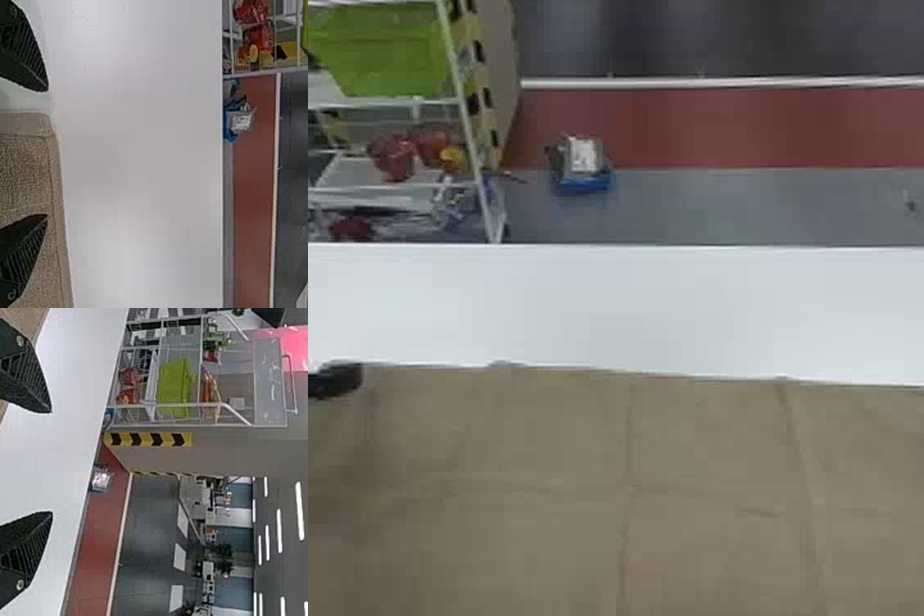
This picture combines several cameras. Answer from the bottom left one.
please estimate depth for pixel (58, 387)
about 493 mm

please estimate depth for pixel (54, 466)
about 487 mm

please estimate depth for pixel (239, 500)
about 11720 mm

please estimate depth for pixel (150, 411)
about 2255 mm

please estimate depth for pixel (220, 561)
about 12390 mm

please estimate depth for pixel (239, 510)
about 11783 mm

